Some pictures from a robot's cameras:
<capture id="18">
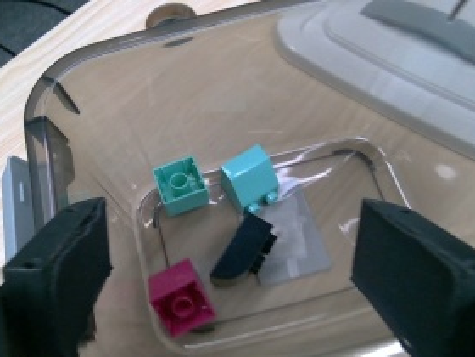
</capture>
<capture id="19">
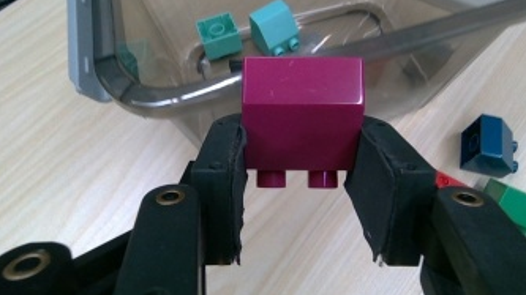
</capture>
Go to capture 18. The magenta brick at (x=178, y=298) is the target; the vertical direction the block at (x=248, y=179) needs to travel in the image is down.
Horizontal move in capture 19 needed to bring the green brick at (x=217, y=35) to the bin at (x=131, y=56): left.
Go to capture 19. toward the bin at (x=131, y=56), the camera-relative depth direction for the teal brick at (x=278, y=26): closer
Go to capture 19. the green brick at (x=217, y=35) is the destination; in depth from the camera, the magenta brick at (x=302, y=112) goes farther
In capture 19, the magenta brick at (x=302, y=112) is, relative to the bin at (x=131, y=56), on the right.
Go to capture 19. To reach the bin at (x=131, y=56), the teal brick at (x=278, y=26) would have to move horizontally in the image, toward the left.
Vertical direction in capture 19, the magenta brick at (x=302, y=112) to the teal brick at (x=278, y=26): up.
